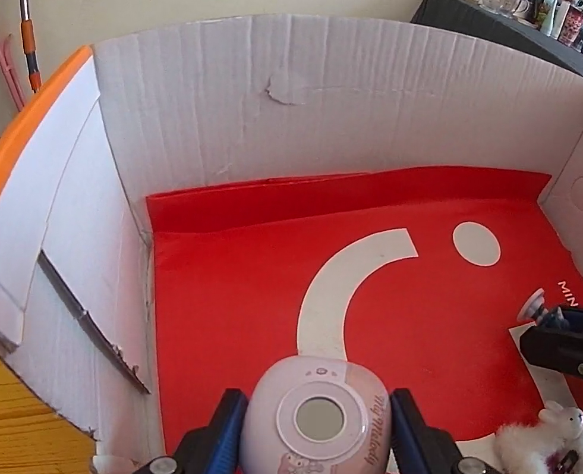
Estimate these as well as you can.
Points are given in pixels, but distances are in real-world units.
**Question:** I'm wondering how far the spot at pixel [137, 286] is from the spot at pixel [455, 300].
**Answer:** approx. 15.3 centimetres

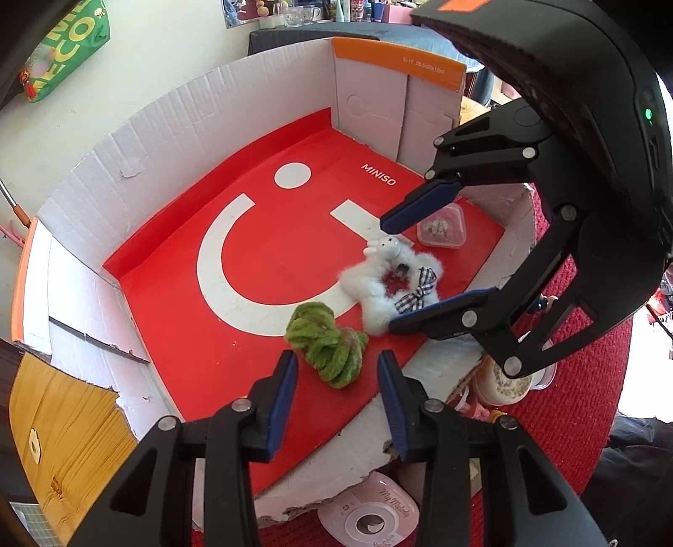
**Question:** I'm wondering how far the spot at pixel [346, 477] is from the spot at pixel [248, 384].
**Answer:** approx. 7.8 centimetres

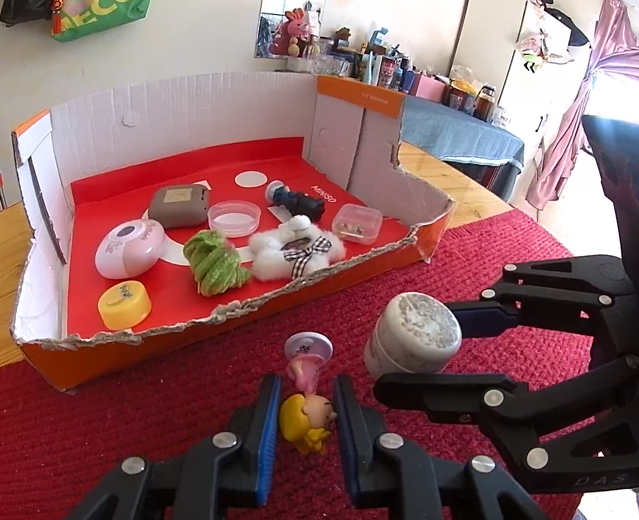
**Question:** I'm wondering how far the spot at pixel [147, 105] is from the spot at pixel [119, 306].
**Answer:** approx. 20.2 centimetres

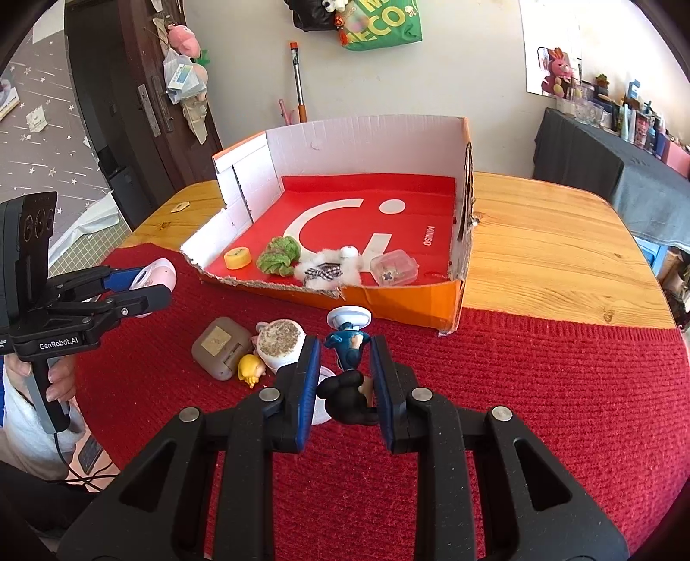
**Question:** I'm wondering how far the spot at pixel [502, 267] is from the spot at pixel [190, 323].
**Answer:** approx. 31.3 centimetres

